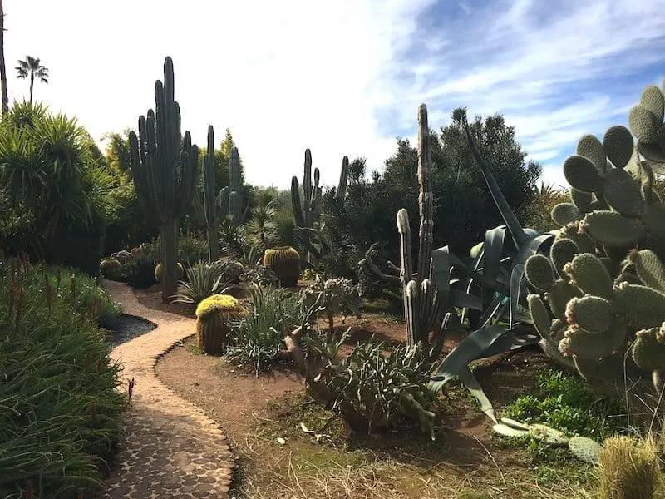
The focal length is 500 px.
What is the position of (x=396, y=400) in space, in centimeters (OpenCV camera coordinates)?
(45, 106, 355)

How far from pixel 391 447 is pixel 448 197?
5236mm

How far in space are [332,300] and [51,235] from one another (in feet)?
23.1

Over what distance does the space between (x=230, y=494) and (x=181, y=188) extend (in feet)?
26.7

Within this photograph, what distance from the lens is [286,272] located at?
10805 mm

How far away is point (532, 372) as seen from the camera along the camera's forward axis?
4582 mm

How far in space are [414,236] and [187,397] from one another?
502 centimetres

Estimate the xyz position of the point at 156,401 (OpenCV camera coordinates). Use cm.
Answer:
(-149, 129, 427)

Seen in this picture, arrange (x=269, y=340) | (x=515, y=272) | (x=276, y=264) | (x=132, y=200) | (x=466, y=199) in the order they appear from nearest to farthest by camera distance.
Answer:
(x=515, y=272)
(x=269, y=340)
(x=466, y=199)
(x=276, y=264)
(x=132, y=200)

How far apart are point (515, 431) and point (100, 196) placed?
9843 millimetres

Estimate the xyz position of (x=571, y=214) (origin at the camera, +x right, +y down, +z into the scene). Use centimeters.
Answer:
(203, -30, 427)

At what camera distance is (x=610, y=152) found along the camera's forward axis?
12.3 ft

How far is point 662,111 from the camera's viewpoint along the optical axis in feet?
11.8

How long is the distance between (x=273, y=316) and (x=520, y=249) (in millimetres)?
2752

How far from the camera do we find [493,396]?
4129mm

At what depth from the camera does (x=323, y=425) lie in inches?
148

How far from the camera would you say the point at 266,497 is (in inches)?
111

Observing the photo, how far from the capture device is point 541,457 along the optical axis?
10.2 feet

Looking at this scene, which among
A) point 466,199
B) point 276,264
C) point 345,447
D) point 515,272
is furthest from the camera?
point 276,264

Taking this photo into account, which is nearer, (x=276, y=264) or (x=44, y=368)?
(x=44, y=368)

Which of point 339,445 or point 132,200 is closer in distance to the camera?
point 339,445

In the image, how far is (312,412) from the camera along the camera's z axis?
4.10 metres
